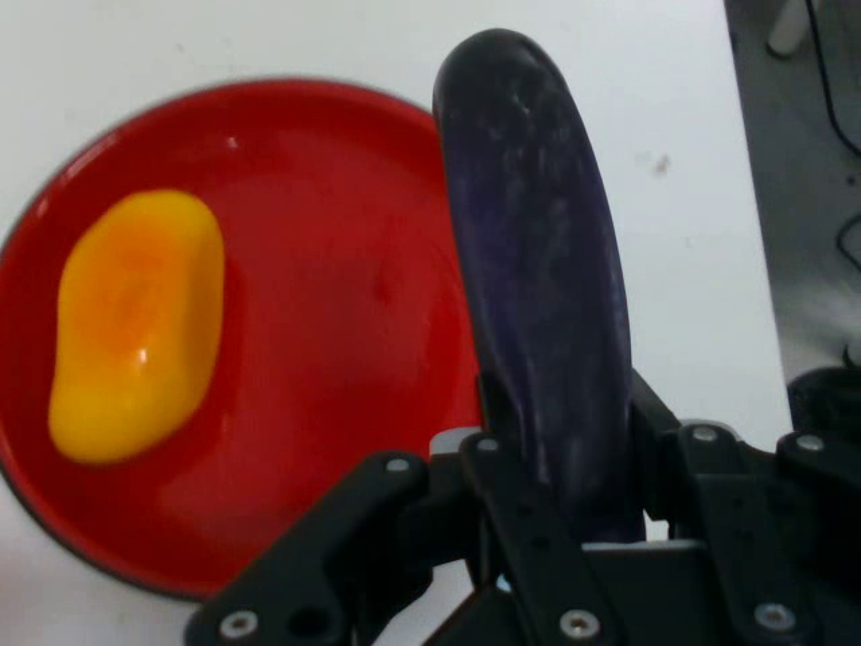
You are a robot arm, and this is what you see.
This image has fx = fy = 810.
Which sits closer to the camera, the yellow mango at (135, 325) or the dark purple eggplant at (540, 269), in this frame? The dark purple eggplant is the nearer one.
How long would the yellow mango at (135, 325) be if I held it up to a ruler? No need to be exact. 4 in end to end.
